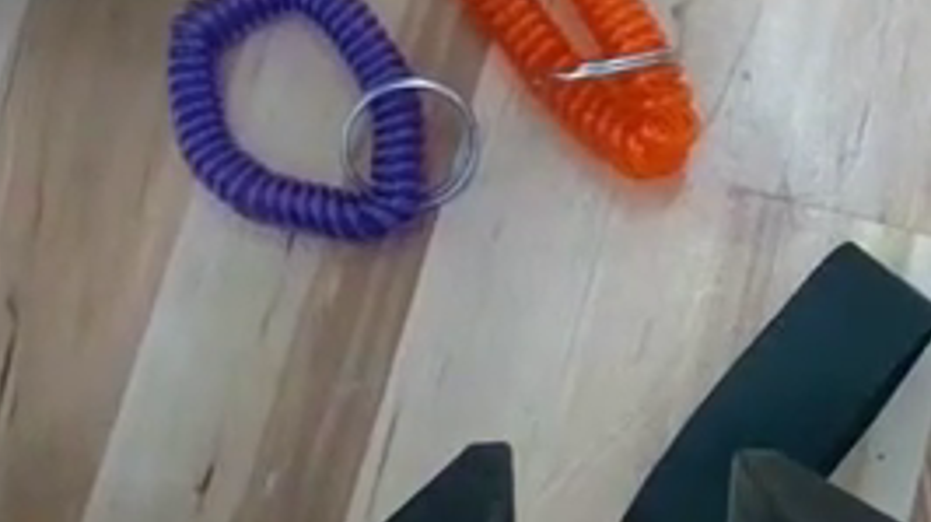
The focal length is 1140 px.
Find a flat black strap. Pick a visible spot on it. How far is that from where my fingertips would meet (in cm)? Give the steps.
Where the fingertips would meet: at (616, 512), depth: about 11.0 cm
Flat black strap: at (789, 418), depth: about 17.5 cm
Ahead = object depth - fingertip depth = 17.5 - 11.0 = 6.5 cm
Right of the fingertips: about 3.3 cm
Down from the fingertips: about -0.3 cm
Total distance = sqrt(ahead^2 + right^2 + down^2) = sqrt(6.5^2 + 3.3^2 + (-0.3)^2) = 7.3 cm
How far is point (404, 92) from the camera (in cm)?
19.5
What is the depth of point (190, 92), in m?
0.198
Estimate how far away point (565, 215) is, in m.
0.194
